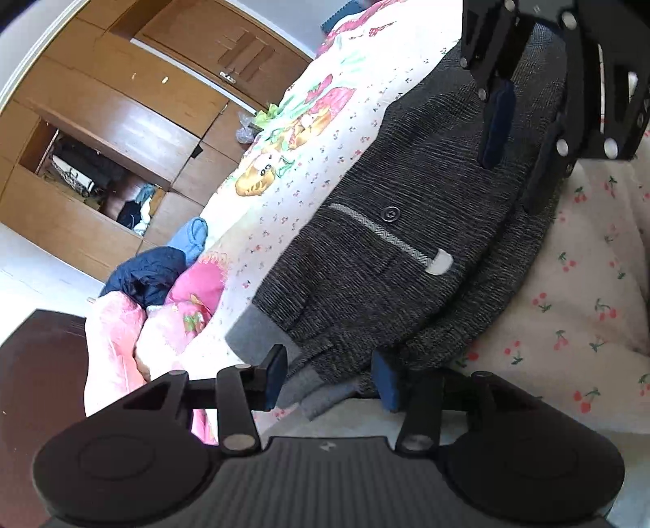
Relative to the camera, the spot at 116,200 sits at a depth of 200.2 cm.
The extra depth of the spot at 259,162 over the spot at 222,396 is 61.0 cm.
Going straight from the spot at 222,396 to the spot at 73,301 covers 193.6 cm.
Comparing how far the spot at 102,161 and the spot at 469,383 are from the camera, the nearer is the spot at 469,383.
From the lens, the spot at 73,301 is about 133.0 cm away.
The spot at 343,366 sits 16.6 cm from the camera.
